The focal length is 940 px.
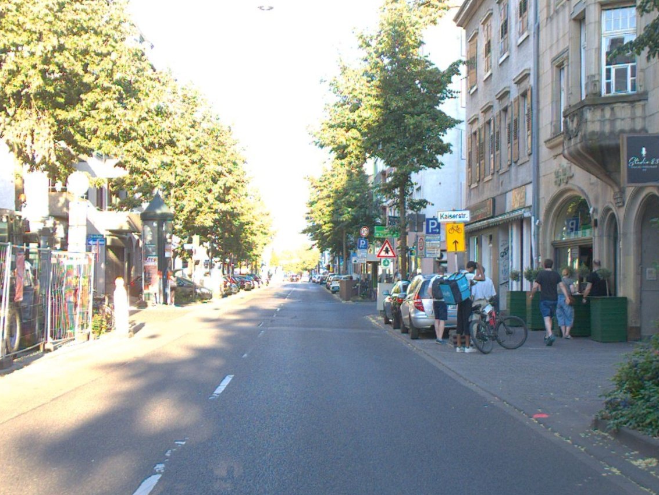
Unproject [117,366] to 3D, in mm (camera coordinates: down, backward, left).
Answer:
(1985, -16381, 3718)

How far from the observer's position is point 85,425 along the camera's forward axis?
971 centimetres

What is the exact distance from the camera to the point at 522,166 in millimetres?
31065

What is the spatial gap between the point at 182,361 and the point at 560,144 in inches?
548

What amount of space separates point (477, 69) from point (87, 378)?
27599 mm

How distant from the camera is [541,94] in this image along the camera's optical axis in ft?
94.1

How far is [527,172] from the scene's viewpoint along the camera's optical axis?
99.9 feet

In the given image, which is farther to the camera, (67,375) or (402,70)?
(402,70)

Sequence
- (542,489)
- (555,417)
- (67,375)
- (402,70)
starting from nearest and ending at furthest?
1. (542,489)
2. (555,417)
3. (67,375)
4. (402,70)

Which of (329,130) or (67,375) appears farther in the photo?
(329,130)

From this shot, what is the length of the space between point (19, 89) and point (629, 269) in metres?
15.0

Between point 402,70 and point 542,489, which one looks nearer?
point 542,489

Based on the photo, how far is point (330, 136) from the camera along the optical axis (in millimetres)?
32939

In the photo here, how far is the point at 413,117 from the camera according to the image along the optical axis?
33.5 m

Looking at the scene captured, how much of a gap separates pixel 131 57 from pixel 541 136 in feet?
41.0

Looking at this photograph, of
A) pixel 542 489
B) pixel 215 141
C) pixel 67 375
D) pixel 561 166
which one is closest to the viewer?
pixel 542 489

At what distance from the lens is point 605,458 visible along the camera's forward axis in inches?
321

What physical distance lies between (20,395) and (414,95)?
23.3 m

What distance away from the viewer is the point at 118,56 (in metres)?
23.9

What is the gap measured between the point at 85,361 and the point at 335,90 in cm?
1877

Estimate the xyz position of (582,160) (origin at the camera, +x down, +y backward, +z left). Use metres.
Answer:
(-1.92, -21.92, -5.87)

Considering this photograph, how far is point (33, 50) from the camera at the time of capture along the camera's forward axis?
22193 millimetres

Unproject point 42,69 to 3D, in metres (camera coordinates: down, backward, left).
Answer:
(-4.05, -22.44, 6.85)
